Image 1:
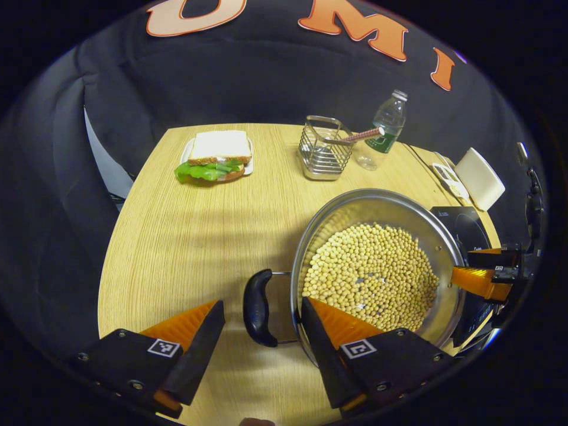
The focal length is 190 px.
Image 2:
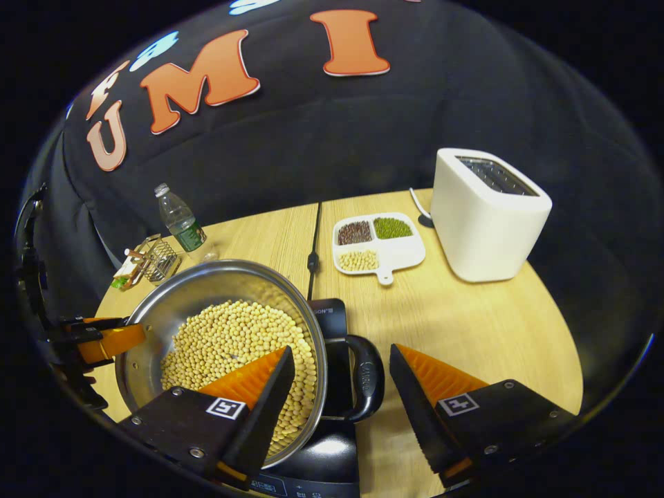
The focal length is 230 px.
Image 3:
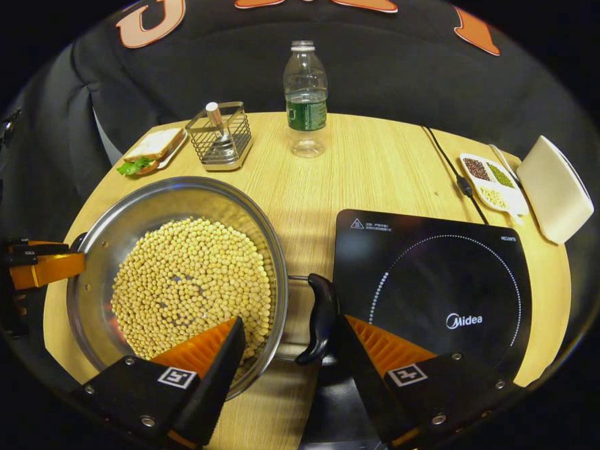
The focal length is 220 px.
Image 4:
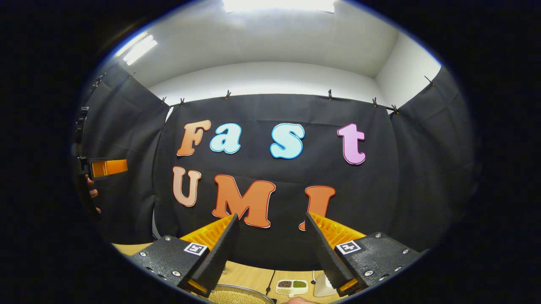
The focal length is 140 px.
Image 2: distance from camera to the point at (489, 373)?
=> 15.8 cm
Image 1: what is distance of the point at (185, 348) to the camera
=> 6.2 cm
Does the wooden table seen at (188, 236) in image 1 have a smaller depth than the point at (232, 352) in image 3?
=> no
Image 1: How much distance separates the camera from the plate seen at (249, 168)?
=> 34.2 cm
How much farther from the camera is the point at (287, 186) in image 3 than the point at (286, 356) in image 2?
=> 17.3 cm
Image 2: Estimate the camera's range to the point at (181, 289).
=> 22.6 cm
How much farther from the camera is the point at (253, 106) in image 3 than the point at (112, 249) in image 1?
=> 27.6 cm
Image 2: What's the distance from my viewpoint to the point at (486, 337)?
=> 19.3 cm
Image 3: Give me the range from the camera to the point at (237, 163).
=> 30.8 cm
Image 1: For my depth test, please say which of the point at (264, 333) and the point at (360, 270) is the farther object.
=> the point at (360, 270)
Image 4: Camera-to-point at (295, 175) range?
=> 64.6 cm
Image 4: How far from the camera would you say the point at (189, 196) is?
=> 66.3 cm
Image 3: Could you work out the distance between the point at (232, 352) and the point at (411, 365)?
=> 9.5 cm
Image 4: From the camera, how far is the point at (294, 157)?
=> 68.2 cm
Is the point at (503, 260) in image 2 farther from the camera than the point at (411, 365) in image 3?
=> yes
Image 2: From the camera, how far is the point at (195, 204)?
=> 54.3 cm
